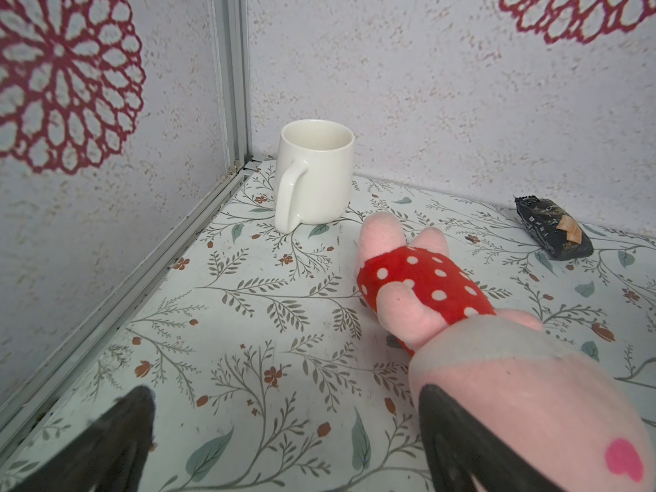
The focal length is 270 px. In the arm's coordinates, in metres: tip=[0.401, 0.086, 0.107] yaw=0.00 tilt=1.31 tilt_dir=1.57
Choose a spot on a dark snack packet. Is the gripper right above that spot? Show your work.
Dark snack packet: at (553, 230)
Going straight down, the gripper lands at: (292, 472)
Gap right in the image ≈ 0.282 m
Gap up in the image ≈ 0.193 m
Image right, in the arm's axes = (cos(yaw), sin(yaw)) = (cos(0.00), sin(0.00)) = (1.000, 0.000)
Image up, in the arm's axes = (-sin(yaw), cos(yaw)) = (0.000, 1.000)
Move = gap right × image right + gap up × image up = 0.282 × (1.000, 0.000) + 0.193 × (0.000, 1.000) = (0.282, 0.193) m
Target = tip + move = (0.401, 0.086) + (0.282, 0.193) = (0.683, 0.279) m
Distance to move = √(0.282² + 0.193²) = 0.342 m
Lined up (within 0.02 m)? 0.342 ≥ 0.02, so no
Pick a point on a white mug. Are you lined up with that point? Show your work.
White mug: at (313, 170)
Going straight down, the gripper lands at: (292, 472)
Gap right in the image ≈ 0.020 m
Gap up in the image ≈ 0.213 m
Image right, in the arm's axes = (cos(yaw), sin(yaw)) = (cos(0.00), sin(0.00)) = (1.000, 0.000)
Image up, in the arm's axes = (-sin(yaw), cos(yaw)) = (0.000, 1.000)
Move = gap right × image right + gap up × image up = 0.020 × (1.000, 0.000) + 0.213 × (0.000, 1.000) = (0.020, 0.213) m
Target = tip + move = (0.401, 0.086) + (0.020, 0.213) = (0.421, 0.299) m
Distance to move = √(0.020² + 0.213²) = 0.214 m
Lined up (within 0.02 m)? 0.214 ≥ 0.02, so no
